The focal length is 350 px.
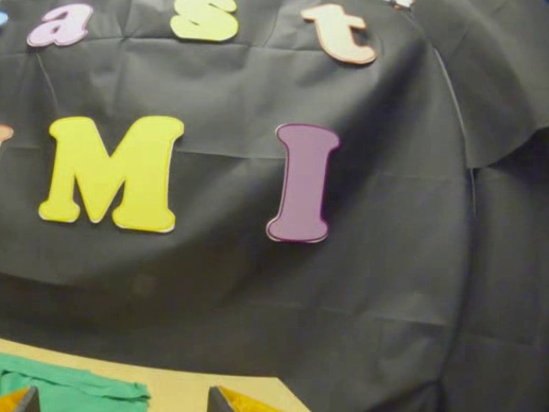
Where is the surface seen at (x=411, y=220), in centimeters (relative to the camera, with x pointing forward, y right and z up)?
(81.7, 35.6, -2.8)

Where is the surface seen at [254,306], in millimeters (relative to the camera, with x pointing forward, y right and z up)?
(777, -38, -264)

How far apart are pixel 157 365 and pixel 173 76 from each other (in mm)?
858

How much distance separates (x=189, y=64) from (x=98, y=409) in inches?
37.29

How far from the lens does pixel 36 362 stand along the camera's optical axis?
1.626 ft

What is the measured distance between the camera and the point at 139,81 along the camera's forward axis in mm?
823

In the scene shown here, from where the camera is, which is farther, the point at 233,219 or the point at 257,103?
the point at 257,103

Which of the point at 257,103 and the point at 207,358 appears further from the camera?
the point at 257,103

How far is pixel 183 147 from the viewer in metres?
0.788

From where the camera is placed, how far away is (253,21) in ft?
3.064

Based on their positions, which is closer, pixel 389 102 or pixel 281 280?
pixel 281 280

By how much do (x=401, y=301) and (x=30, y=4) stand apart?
1.667 metres

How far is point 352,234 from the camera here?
81.0cm

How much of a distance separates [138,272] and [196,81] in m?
0.583

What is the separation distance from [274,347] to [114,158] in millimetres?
660

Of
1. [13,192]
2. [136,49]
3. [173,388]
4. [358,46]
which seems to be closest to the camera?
[173,388]

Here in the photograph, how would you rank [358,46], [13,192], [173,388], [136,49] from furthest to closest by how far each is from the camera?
1. [358,46]
2. [136,49]
3. [13,192]
4. [173,388]

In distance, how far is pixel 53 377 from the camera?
0.459 meters

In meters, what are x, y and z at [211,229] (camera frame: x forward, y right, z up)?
(0.757, -0.141, -0.061)

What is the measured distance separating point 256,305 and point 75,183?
562 mm

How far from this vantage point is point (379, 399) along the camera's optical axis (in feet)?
2.214

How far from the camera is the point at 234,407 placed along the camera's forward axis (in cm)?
11.9

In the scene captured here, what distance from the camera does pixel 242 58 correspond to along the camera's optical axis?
886 millimetres
